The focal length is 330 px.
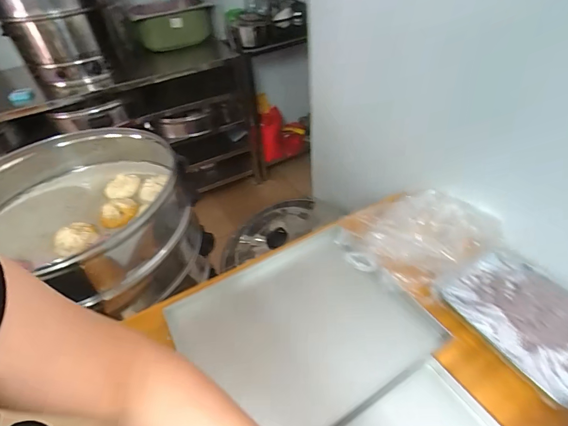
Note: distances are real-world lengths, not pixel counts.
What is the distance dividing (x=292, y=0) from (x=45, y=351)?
189.9cm

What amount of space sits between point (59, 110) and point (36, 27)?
1.129 feet

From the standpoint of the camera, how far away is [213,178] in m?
2.36

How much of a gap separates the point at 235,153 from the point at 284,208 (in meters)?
0.86

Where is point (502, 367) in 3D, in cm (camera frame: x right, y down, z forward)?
(35.1, 24.9, 53.5)

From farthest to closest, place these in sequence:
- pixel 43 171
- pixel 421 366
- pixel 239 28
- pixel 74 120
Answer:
pixel 239 28 > pixel 74 120 > pixel 43 171 > pixel 421 366

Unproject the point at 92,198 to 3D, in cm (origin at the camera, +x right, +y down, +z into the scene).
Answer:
(-52.5, -3.9, 90.9)

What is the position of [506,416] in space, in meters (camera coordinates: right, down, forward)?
(0.334, 0.306, 0.499)

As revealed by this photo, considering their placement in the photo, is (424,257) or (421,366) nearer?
(421,366)

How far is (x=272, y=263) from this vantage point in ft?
2.31

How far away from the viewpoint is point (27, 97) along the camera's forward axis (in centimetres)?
149.4

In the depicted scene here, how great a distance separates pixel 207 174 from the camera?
2334 millimetres

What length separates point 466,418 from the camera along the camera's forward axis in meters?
0.49

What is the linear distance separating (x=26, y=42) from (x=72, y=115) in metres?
0.35

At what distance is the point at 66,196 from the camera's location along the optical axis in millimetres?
897

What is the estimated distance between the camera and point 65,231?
0.71 meters

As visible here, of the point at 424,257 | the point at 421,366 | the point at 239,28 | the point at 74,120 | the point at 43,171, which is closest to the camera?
the point at 421,366

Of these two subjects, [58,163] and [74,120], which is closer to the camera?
[58,163]

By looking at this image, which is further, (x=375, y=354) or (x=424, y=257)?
(x=424, y=257)

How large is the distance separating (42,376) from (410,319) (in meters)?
0.53

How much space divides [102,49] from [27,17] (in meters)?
0.32

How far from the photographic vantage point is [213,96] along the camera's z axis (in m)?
1.81

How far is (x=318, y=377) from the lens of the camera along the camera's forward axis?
1.846 ft
